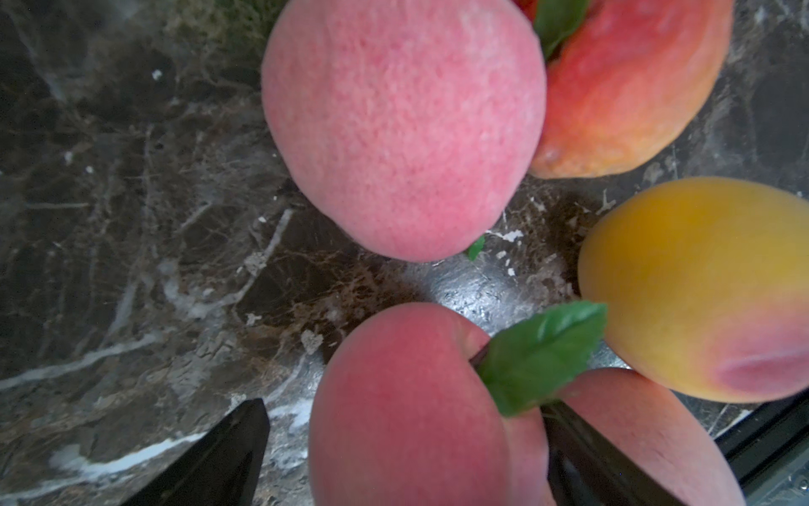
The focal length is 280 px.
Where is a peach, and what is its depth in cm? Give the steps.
Position in the image: (695, 259)
Edges: (693, 178), (693, 395)
Span in pixels = 395 - 178 = 217 px
Physical span ≈ 7.7 cm
Depth = focal length · physical span / span in pixels = 280 · 7.7 / 217 = 9.9 cm
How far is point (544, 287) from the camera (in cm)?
15.1
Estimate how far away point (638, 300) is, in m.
0.106
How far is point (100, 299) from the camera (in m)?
0.105
